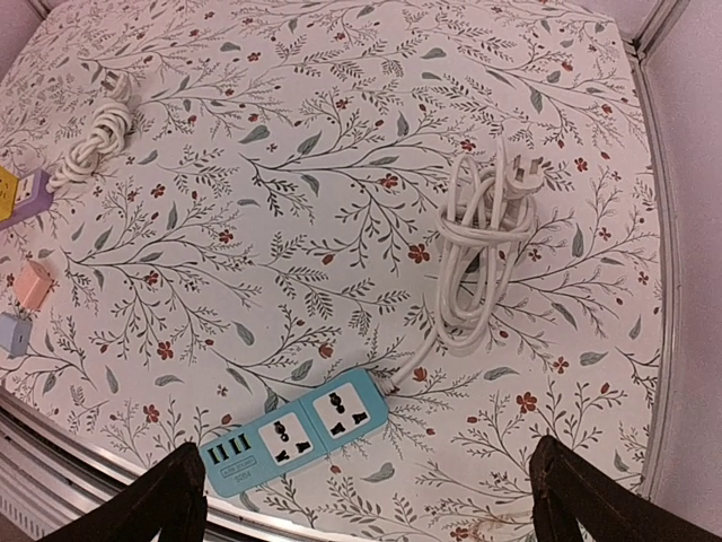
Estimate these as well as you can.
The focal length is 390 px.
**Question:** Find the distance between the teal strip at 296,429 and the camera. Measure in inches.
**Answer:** 10.7

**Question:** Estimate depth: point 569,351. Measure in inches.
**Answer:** 12.1

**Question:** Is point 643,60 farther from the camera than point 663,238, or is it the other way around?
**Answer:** point 643,60

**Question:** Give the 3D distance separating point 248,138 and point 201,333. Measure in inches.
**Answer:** 8.0

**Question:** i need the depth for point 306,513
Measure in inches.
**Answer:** 11.1

